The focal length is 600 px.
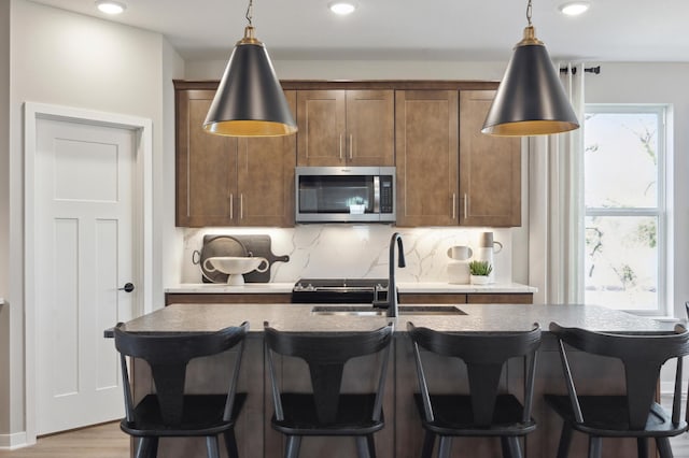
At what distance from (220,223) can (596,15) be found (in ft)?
9.70

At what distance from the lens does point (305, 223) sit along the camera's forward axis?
4500mm

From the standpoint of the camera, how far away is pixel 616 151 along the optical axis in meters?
4.91

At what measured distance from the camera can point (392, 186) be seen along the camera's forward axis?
4477 millimetres

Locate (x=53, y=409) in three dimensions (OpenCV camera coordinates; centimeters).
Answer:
(-182, 113, 375)

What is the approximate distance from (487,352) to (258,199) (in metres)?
2.85

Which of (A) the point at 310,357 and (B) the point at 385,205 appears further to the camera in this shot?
(B) the point at 385,205

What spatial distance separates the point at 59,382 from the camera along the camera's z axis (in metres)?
3.79

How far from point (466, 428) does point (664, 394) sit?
3.37 meters

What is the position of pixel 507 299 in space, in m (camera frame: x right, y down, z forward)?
(1.18, 0.51, 4.32)

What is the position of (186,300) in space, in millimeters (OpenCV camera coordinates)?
(-1137, 516, 4312)

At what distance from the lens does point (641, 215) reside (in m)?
4.91

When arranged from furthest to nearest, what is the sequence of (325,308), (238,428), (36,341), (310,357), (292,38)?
(292,38)
(36,341)
(325,308)
(238,428)
(310,357)

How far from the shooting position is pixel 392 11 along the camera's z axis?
149 inches

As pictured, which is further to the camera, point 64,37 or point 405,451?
point 64,37

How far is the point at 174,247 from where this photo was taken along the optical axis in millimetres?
4562

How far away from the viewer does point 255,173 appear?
4520 mm

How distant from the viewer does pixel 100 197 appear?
13.1ft

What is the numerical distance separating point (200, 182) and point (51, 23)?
1.43 m

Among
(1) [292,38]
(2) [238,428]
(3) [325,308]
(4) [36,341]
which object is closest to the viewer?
(2) [238,428]

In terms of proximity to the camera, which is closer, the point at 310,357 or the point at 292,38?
the point at 310,357

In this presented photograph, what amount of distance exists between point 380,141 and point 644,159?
2216 mm

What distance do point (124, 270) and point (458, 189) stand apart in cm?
248
